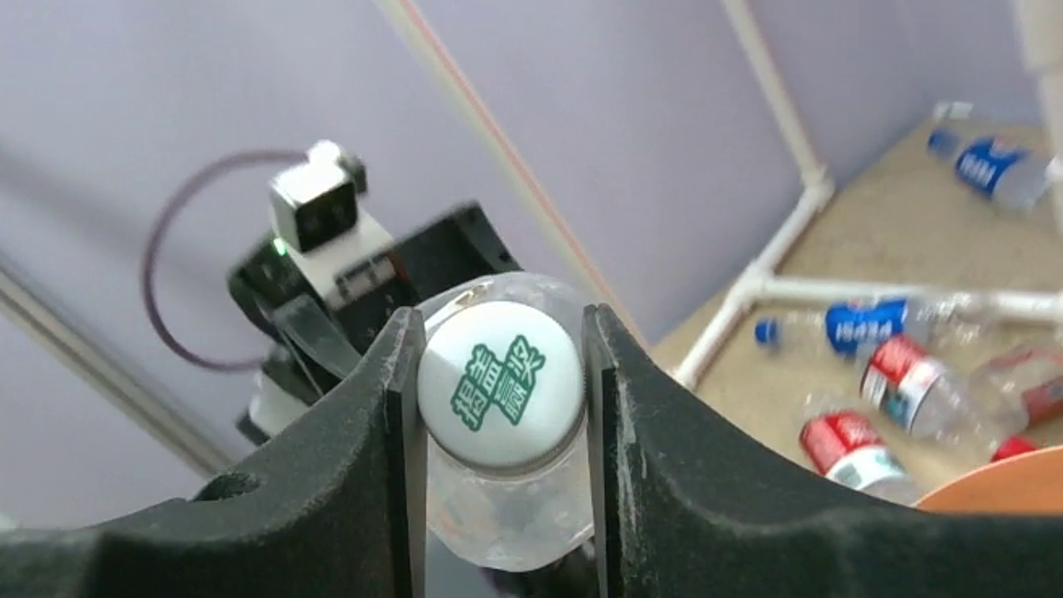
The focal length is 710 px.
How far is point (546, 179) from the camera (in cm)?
84.5
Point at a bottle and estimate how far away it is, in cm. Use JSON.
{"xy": [950, 415], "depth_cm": 58.7}
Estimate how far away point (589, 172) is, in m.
0.859
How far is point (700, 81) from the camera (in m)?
0.868
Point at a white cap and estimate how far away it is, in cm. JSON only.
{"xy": [501, 373], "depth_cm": 12.8}
